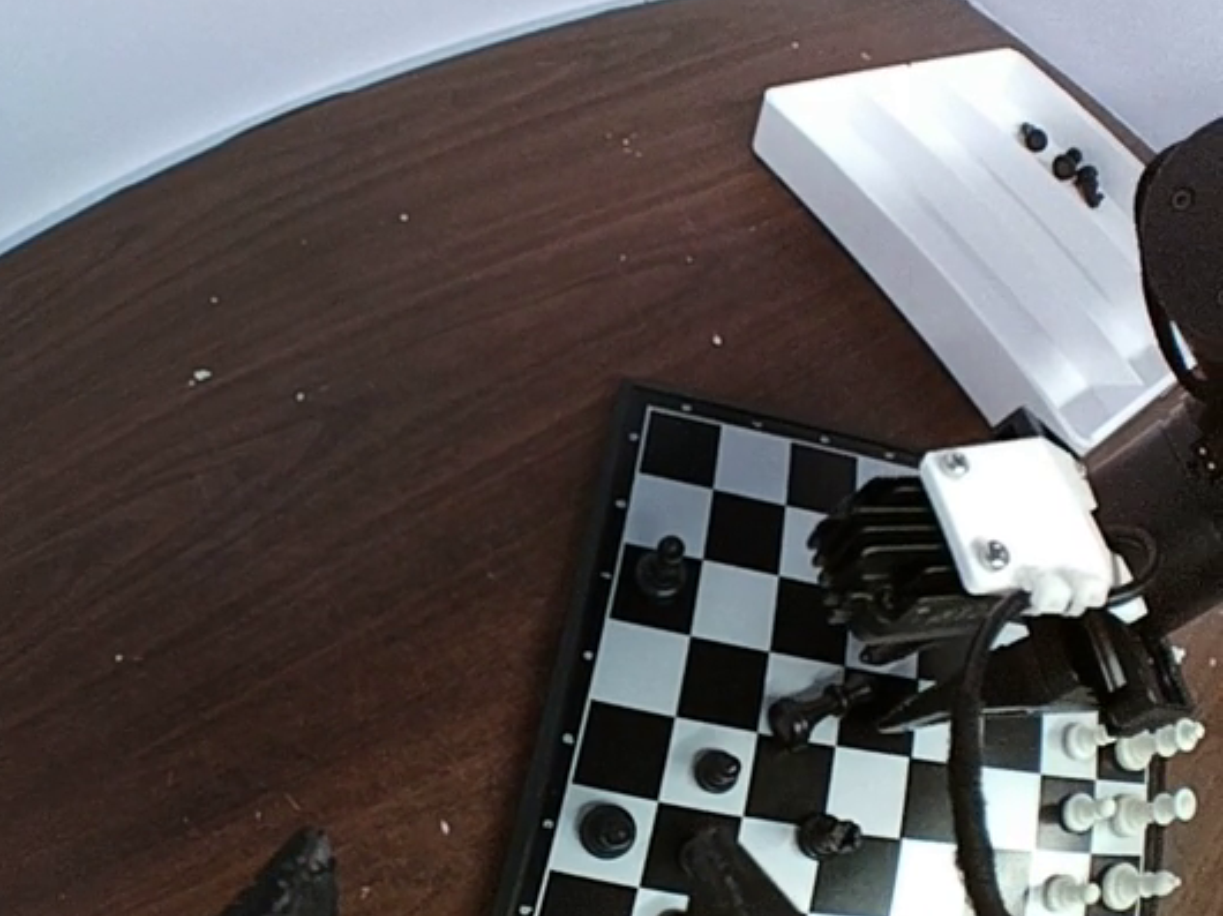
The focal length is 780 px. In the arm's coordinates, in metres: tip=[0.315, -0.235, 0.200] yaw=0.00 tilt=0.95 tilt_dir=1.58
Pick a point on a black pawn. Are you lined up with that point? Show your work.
Black pawn: pixel (605, 829)
Where the gripper would land if lowered vertically: (521, 874)
Error right in the picture ≈ 0.029 m
Error up in the picture ≈ 0.015 m
Picture right, in the arm's axes = (cos(yaw), sin(yaw)) = (cos(0.00), sin(0.00)) = (1.000, 0.000)
Picture up, in the arm's axes = (-sin(yaw), cos(yaw)) = (0.000, 1.000)
Move = error right * picture right + error up * picture up = 0.029 * (1.000, 0.000) + 0.015 * (0.000, 1.000) = (0.029, 0.015) m
Target = tip + move = (0.315, -0.235) + (0.029, 0.015) = (0.344, -0.220) m
Distance to move = sqrt(0.029^2 + 0.015^2) = 0.033 m
Lined up (within 0.02 m)? 0.033 >= 0.02, so no
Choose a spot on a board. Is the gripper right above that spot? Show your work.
Board: pixel (677, 679)
Where the gripper would land if lowered vertically: (521, 874)
Error right in the picture ≈ 0.057 m
Error up in the picture ≈ 0.069 m
Picture right, in the arm's axes = (cos(yaw), sin(yaw)) = (cos(0.00), sin(0.00)) = (1.000, 0.000)
Picture up, in the arm's axes = (-sin(yaw), cos(yaw)) = (0.000, 1.000)
Move = error right * picture right + error up * picture up = 0.057 * (1.000, 0.000) + 0.069 * (0.000, 1.000) = (0.057, 0.069) m
Target = tip + move = (0.315, -0.235) + (0.057, 0.069) = (0.372, -0.166) m
Distance to move = sqrt(0.057^2 + 0.069^2) = 0.089 m
Lined up (within 0.02 m)? 0.089 >= 0.02, so no
